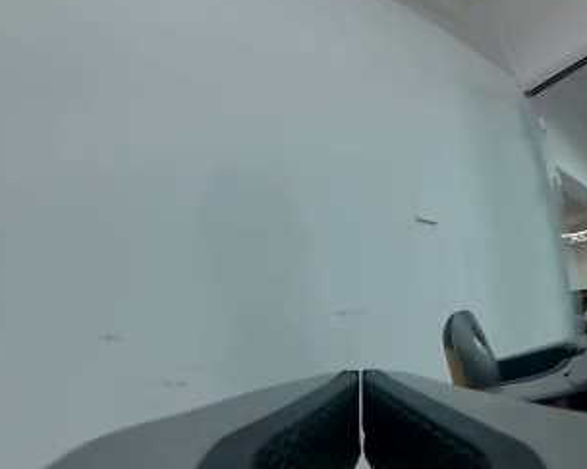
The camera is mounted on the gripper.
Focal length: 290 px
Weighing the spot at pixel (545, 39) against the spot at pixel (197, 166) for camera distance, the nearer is the spot at pixel (197, 166).
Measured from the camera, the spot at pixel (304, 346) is 63.0 cm away.
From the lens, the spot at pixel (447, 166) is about 91.5 cm away.
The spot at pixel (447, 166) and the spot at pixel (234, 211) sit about 73.9 cm from each other.
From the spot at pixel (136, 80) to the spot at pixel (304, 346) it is 73.6 cm.
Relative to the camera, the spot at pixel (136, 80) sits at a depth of 64.1 cm.
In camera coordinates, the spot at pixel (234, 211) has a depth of 65.3 cm.
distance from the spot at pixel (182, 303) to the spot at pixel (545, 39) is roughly 232.8 cm
